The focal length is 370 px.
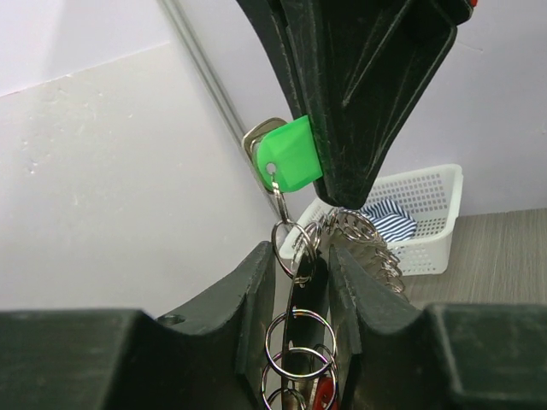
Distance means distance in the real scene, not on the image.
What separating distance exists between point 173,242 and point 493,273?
0.62 meters

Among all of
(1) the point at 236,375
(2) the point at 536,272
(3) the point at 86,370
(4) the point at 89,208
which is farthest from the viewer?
(4) the point at 89,208

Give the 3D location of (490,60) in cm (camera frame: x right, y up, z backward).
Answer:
(37.3, 25.0, -60.2)

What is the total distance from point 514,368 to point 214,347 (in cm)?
3.8

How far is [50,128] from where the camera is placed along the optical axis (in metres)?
0.67

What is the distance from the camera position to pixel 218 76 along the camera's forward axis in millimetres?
921

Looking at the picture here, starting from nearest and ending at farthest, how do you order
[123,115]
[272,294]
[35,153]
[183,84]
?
1. [272,294]
2. [35,153]
3. [123,115]
4. [183,84]

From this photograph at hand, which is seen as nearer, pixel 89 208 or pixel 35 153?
pixel 35 153

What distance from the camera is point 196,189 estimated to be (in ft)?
2.87

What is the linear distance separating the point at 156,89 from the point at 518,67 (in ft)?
2.32

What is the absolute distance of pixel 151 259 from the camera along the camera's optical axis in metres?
0.78

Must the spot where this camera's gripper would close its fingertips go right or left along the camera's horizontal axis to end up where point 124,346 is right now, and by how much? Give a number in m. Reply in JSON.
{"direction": "left", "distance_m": 0.025}

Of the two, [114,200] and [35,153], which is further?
[114,200]

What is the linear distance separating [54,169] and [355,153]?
26.50 inches

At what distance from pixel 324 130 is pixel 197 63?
0.87 metres

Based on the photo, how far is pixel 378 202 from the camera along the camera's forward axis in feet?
2.75

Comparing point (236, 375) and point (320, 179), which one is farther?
point (320, 179)

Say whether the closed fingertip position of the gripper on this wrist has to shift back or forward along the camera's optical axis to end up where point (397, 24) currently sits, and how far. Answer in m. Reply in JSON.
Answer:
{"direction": "back", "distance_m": 0.020}

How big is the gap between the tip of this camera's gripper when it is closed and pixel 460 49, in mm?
633

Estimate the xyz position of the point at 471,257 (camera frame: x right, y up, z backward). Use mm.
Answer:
(354, -94, -628)

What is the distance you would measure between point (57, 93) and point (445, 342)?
78.9cm

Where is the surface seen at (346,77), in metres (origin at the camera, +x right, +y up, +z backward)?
(0.026, 0.045, -0.127)

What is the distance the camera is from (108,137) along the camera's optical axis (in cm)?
74.0

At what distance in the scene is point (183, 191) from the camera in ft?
2.79

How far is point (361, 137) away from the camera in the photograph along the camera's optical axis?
0.13m

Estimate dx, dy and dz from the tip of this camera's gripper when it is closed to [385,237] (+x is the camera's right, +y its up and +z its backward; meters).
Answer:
(0.220, -0.047, -0.595)

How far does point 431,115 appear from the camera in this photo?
705 millimetres
